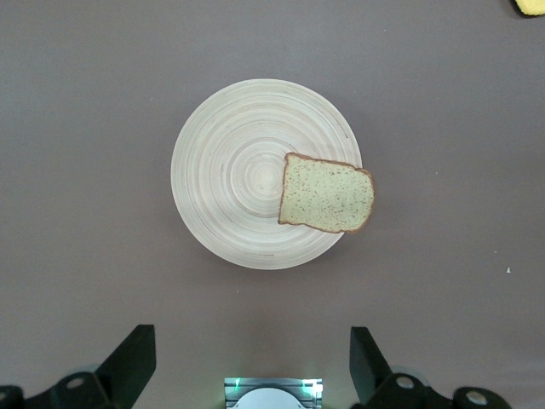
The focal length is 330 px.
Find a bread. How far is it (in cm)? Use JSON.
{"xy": [328, 195], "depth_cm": 50.4}
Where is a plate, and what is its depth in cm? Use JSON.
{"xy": [233, 144], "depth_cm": 52.3}
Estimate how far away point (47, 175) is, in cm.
56.0
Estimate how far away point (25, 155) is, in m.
0.55
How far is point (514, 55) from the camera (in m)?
0.49
